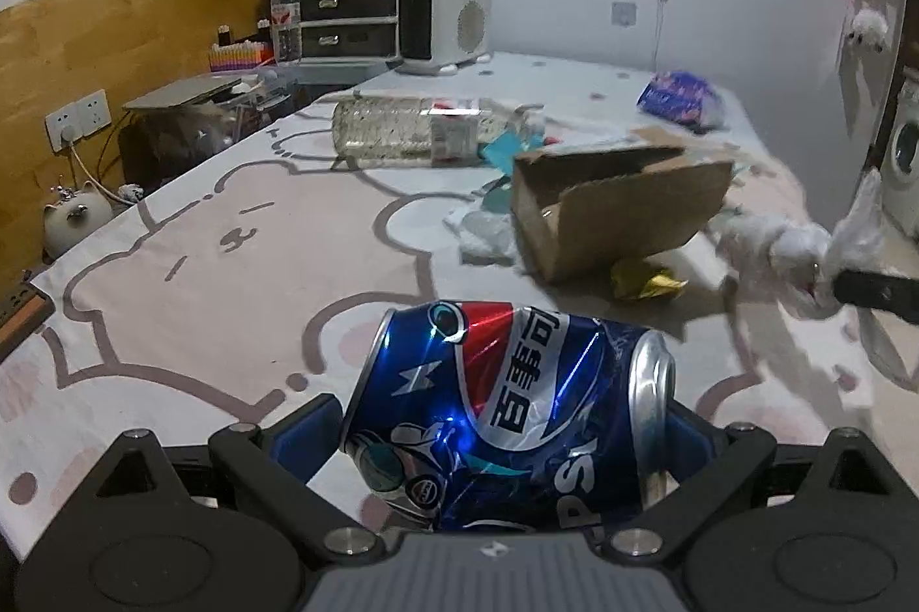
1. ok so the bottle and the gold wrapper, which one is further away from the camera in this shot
the bottle
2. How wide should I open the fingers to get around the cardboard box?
7.8 cm
